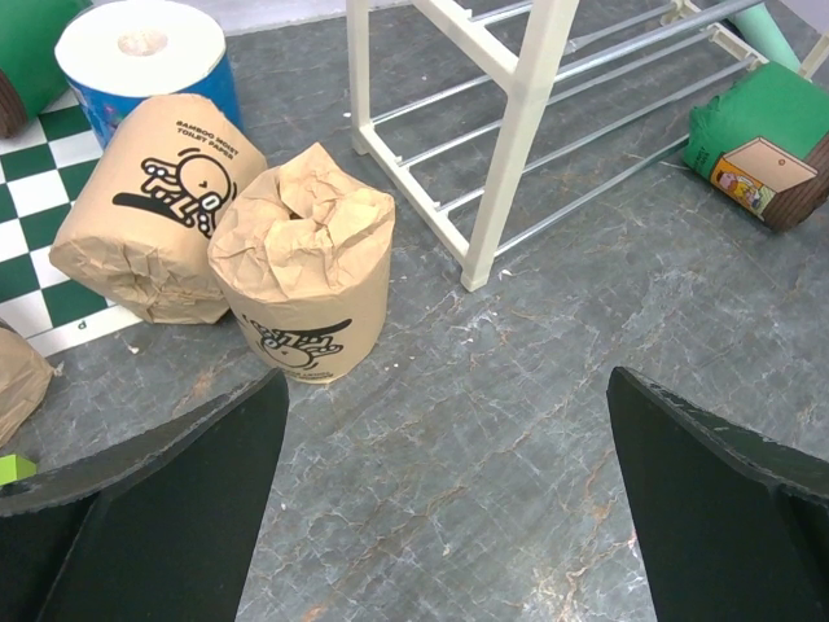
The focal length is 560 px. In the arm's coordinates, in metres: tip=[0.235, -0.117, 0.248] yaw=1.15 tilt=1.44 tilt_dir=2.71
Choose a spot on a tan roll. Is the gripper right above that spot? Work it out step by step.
Tan roll: at (305, 279)
Where the gripper would land: (412, 544)
Gap right in the picture ≈ -0.067 m
Gap up in the picture ≈ 0.113 m
Picture right, in the arm's axes = (cos(yaw), sin(yaw)) = (cos(1.15), sin(1.15)) = (0.408, 0.913)
Picture up, in the arm's axes = (-sin(yaw), cos(yaw)) = (-0.913, 0.408)
Move = gap right × picture right + gap up × picture up = -0.067 × (0.408, 0.913) + 0.113 × (-0.913, 0.408) = (-0.131, -0.015) m
New position = tip + move = (0.235, -0.117) + (-0.131, -0.015) = (0.104, -0.132) m
Distance to move = √((-0.131)² + (-0.015)²) = 0.132 m
Lined up (within 0.02 m)? 0.132 ≥ 0.02, so no
